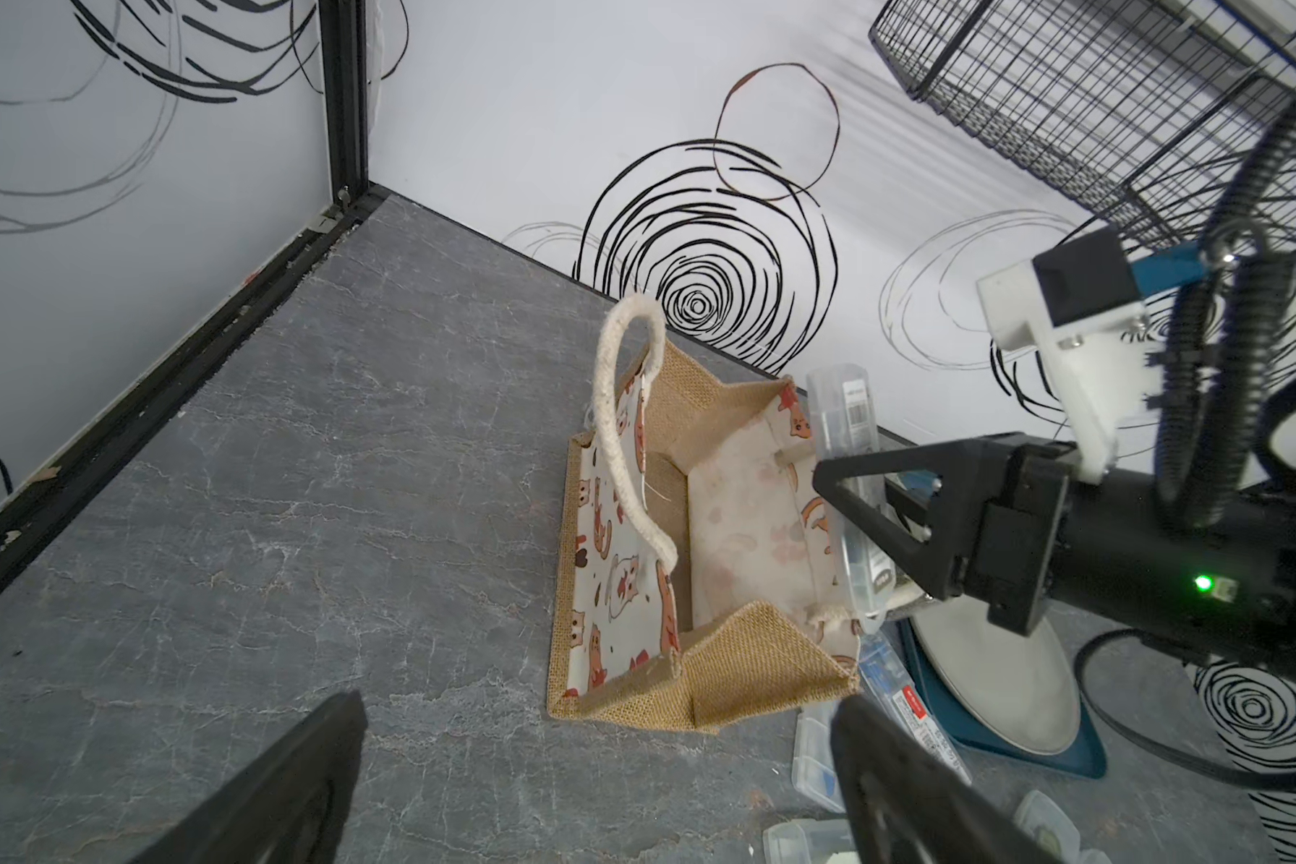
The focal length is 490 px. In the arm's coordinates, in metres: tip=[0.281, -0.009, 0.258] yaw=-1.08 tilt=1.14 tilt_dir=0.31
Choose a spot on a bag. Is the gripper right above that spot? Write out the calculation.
Bag: at (642, 669)
Spot straight below the gripper: (439, 783)
Error right in the picture ≈ 0.079 m
Error up in the picture ≈ 0.041 m
Picture right, in the arm's axes = (cos(yaw), sin(yaw)) = (cos(-1.08), sin(-1.08)) = (0.471, -0.882)
Picture up, in the arm's axes = (-sin(yaw), cos(yaw)) = (0.882, 0.471)
Move = error right · picture right + error up · picture up = 0.079 · (0.471, -0.882) + 0.041 · (0.882, 0.471) = (0.073, -0.050) m
Goal = tip + move = (0.281, -0.009) + (0.073, -0.050) = (0.354, -0.059) m
Distance to move = √(0.073² + (-0.050)²) = 0.088 m
Lined up (within 0.02 m)? 0.088 ≥ 0.02, so no
